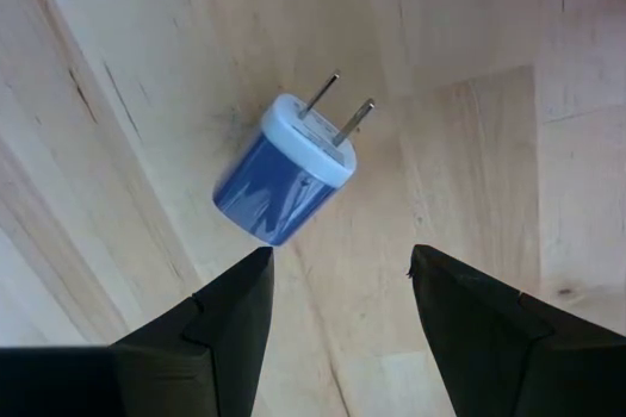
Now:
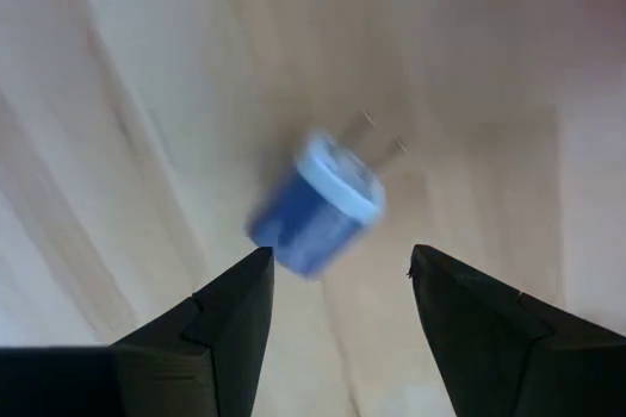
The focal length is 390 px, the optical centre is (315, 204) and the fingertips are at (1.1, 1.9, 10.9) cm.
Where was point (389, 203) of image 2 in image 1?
[360, 165]
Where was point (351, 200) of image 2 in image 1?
[321, 163]
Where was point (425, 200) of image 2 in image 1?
[398, 163]
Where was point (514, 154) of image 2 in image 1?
[488, 113]
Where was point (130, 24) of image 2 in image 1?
out of view
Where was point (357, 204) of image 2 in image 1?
[327, 167]
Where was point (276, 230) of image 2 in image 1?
[243, 197]
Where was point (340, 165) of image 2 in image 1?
[309, 126]
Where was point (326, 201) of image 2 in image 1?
[295, 164]
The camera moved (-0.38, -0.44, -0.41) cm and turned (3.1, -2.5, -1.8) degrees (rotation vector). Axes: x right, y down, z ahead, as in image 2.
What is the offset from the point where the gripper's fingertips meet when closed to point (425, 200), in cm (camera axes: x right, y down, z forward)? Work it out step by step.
Same point in image 1: (398, 163)
Lens distortion: small
Corrected for the turn = (398, 163) rotated by (-3.1, 2.5, 1.8) degrees = (417, 187)
Parallax in y = 187 - 200 = -13 px
Pixels from centre = 187 - 204 = -17 px
Depth = (focal length * move down - pixels from centre * move ahead) / parallax = (390 * (-0.44) - (-17) * (-0.41)) / (-13) = (-171.6 - 6.97) / (-13) = -178.57 / (-13) = 13.7 cm
Right of the camera = (x - centre x) * depth / focal length = (425 - 315) * 13.7 / 390 = 3.9 cm
Down from the camera = (y - centre y) * depth / focal length = (200 - 204) * 13.7 / 390 = -0.1 cm
Offset = (right, down, depth) - fingertips = (3.9, -0.1, 13.7) - (1.1, 1.9, 10.9) = (2.8, -2.0, 2.8) cm
Would closing now pinch that exact spot? no
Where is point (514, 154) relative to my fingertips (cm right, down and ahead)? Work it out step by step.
Same point in image 1: (488, 113)
Lens distortion: small
Corrected for the turn = (488, 113) rotated by (-3.1, 2.5, 1.8) degrees = (509, 139)
Parallax in y = 139 - 154 = -15 px
Pixels from centre = 139 - 204 = -65 px
Depth = (focal length * move down - pixels from centre * move ahead) / parallax = (390 * (-0.44) - (-65) * (-0.41)) / (-15) = (-171.6 - 26.65) / (-15) = -198.25 / (-15) = 13.2 cm
Right of the camera = (x - centre x) * depth / focal length = (514 - 315) * 13.2 / 390 = 6.7 cm
Down from the camera = (y - centre y) * depth / focal length = (154 - 204) * 13.2 / 390 = -1.7 cm
Offset = (right, down, depth) - fingertips = (6.7, -1.7, 13.2) - (1.1, 1.9, 10.9) = (5.6, -3.6, 2.3) cm
Would closing now pinch that exact spot? no
